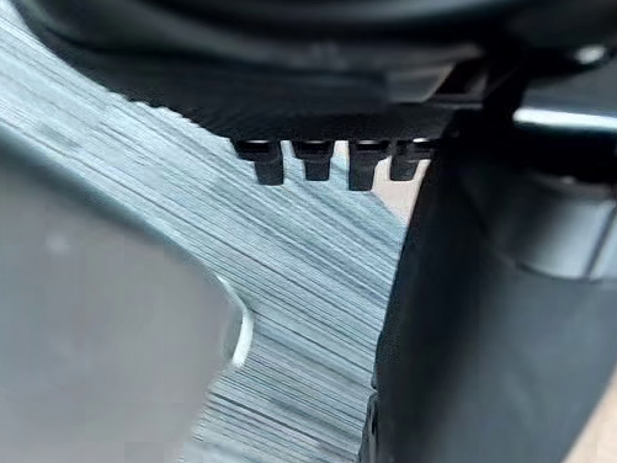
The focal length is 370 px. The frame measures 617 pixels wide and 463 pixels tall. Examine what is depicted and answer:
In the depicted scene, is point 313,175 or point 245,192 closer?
point 313,175

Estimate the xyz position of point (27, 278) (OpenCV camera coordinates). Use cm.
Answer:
(-9.4, 1.6, 13.0)

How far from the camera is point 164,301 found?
0.158 m

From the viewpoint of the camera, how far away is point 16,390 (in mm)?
134

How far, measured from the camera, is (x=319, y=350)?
53.7 cm

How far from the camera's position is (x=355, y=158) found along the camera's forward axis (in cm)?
13.9

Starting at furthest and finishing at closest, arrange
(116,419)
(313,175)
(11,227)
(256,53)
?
(313,175) > (116,419) > (11,227) > (256,53)

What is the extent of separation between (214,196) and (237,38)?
48.2cm

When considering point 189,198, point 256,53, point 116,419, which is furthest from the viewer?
point 189,198

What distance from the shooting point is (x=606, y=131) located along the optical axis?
0.146 feet

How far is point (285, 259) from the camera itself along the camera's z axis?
53.5cm

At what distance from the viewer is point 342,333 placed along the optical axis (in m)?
0.551

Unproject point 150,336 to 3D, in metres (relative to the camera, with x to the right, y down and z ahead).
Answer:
(-0.064, 0.043, 0.155)

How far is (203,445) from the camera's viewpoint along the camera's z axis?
47.7 centimetres

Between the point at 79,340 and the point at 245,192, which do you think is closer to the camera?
the point at 79,340

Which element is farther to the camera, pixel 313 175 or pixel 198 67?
pixel 313 175

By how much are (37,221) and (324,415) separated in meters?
0.498

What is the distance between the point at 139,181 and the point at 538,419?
0.510 meters

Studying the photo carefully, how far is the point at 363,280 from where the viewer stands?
0.571m

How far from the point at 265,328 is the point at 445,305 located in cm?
49.1

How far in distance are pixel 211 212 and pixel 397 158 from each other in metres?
0.411

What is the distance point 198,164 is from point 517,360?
0.509 meters

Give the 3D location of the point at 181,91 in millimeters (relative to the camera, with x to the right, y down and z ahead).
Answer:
(-20, -22, 60)
